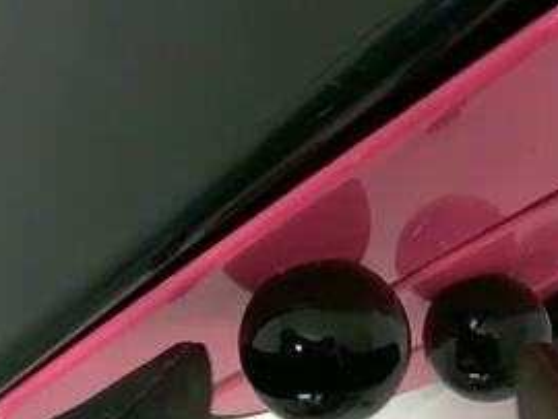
depth reading for point (335, 343) (cm) ... 13.8
point (166, 27) distance to camera (cm) ... 14.0
point (253, 378) to point (273, 162) dist (cm) ... 4.6
point (11, 124) range from camera (cm) ... 17.2
camera range to point (532, 141) (cm) ... 12.6
which nearer point (273, 162) or point (253, 378) ... point (273, 162)
